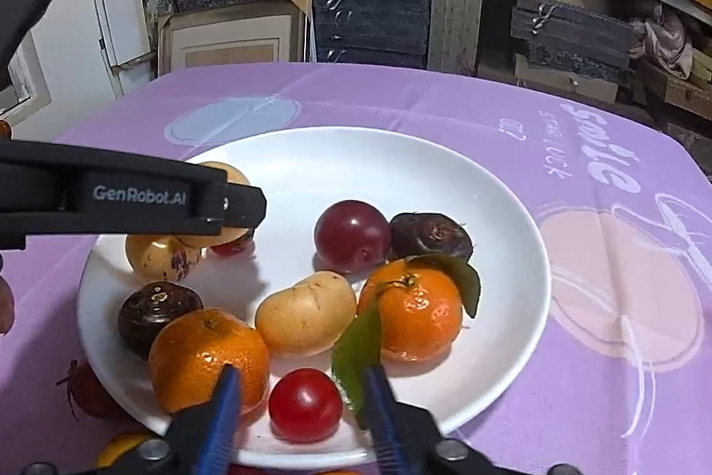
Tell me how wide the small red tomato at pixel 305,404 is.
A: 1.2cm
B: 2.6cm
Answer: B
Need the farther of the small red tomato at pixel 305,404 and the white oval plate at pixel 305,170 from the camera.
A: the small red tomato
B: the white oval plate
Answer: B
